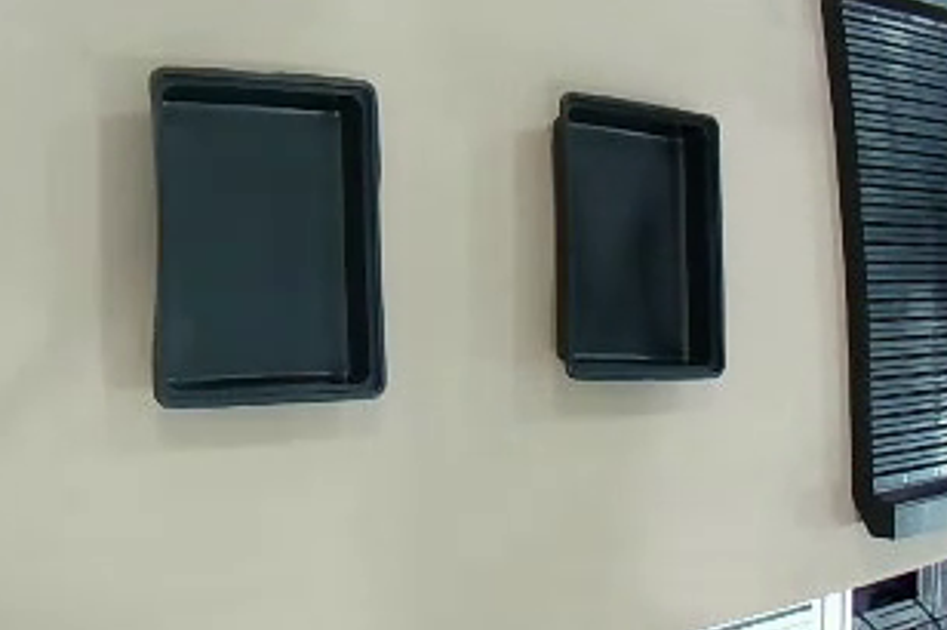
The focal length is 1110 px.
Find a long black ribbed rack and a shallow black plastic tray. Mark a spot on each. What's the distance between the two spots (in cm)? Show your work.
Long black ribbed rack: at (902, 112), depth: about 85.6 cm
Shallow black plastic tray: at (269, 158), depth: about 65.3 cm
Difference across the image: about 52.7 cm
Depth difference = 85.6 - 65.3 = 20.3 cm
Total distance = sqrt(difference across the image^2 + depth difference^2) = sqrt(52.7^2 + 20.3^2) = 56.5 cm
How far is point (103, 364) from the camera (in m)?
0.617
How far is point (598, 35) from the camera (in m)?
0.749
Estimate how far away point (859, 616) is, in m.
1.967
